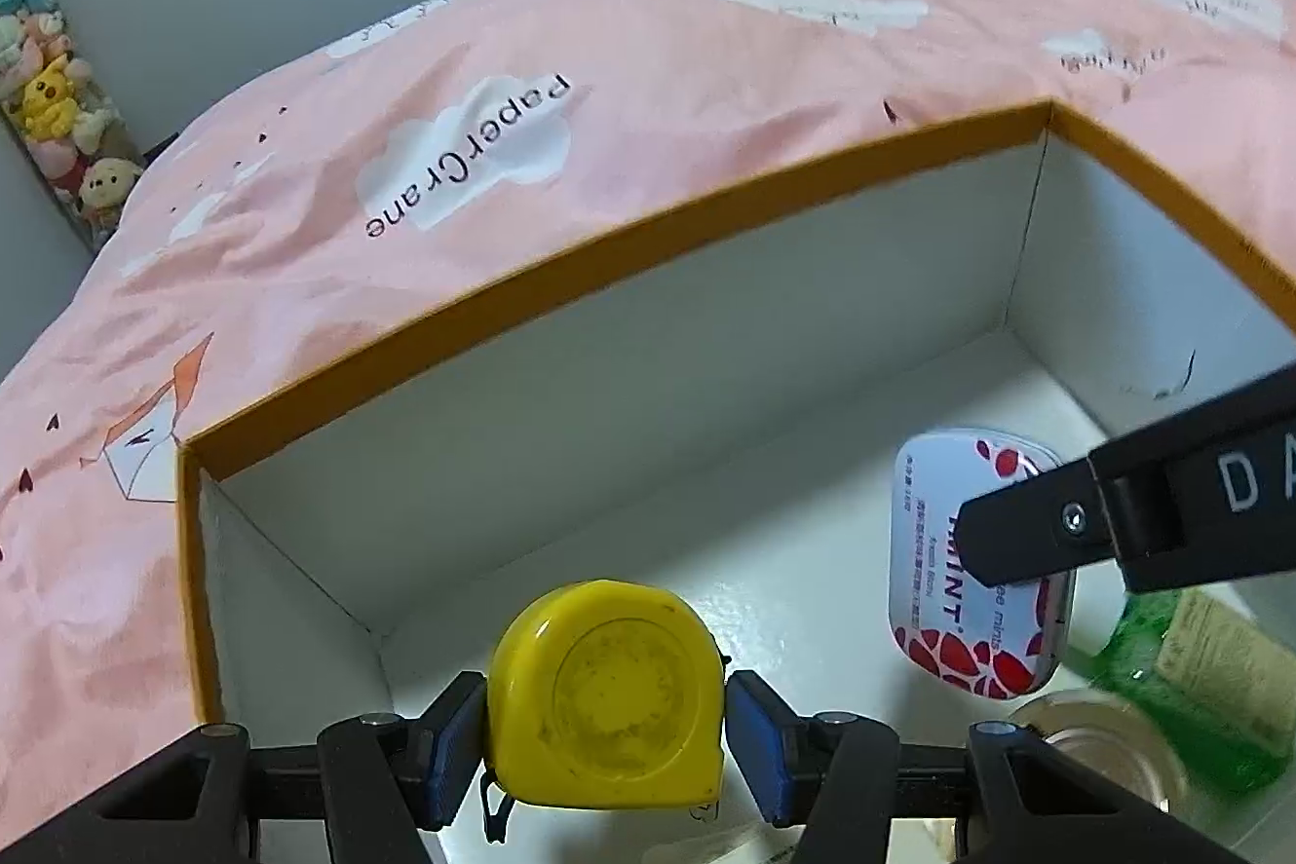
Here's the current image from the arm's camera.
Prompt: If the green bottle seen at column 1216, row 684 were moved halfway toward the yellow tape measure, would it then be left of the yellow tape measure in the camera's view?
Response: no

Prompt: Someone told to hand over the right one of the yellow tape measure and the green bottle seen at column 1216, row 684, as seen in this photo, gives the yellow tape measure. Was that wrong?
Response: yes

